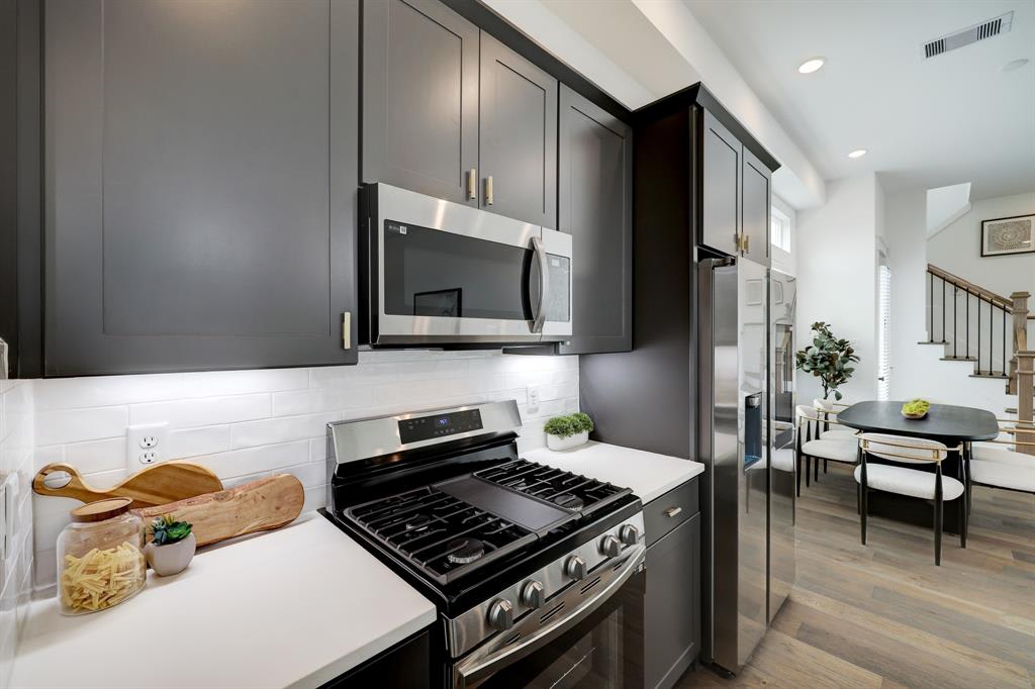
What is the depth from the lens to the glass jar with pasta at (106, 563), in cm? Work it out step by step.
Opposite edges: (99, 500), (99, 611)
True size parallel to the image plane ≈ 22.1 cm
Size in the image = 611 − 500 = 111 px
Focal length ≈ 460 px
Depth = focal length × true size / size in the image = 460 × 22.1 / 111 = 91.6 cm
